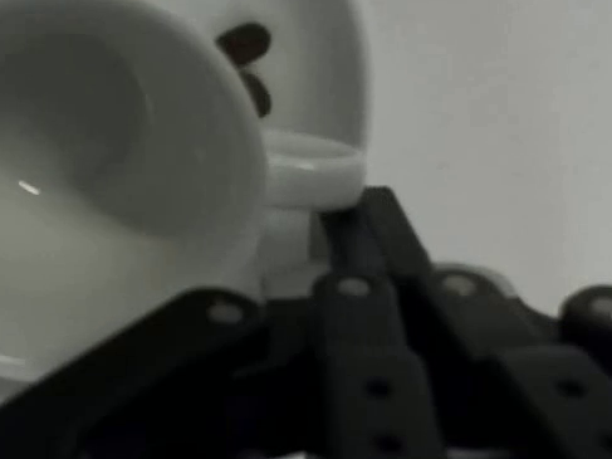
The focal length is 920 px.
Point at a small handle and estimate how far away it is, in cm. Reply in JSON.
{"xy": [312, 164], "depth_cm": 16.3}
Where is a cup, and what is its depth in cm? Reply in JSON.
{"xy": [65, 172], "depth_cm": 18.4}
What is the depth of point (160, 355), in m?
0.11
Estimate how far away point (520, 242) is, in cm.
20.8
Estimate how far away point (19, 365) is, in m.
0.17
